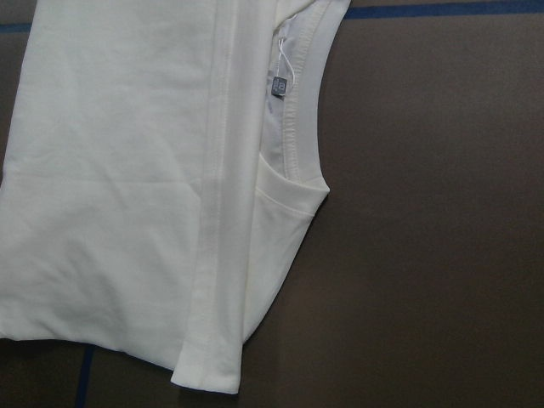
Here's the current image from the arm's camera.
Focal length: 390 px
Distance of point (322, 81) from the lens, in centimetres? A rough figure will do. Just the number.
31
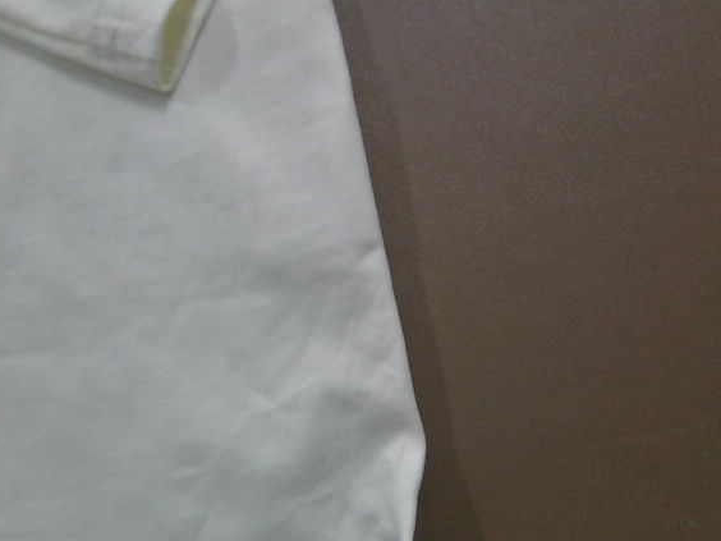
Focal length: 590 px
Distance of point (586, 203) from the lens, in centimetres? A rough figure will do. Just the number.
15
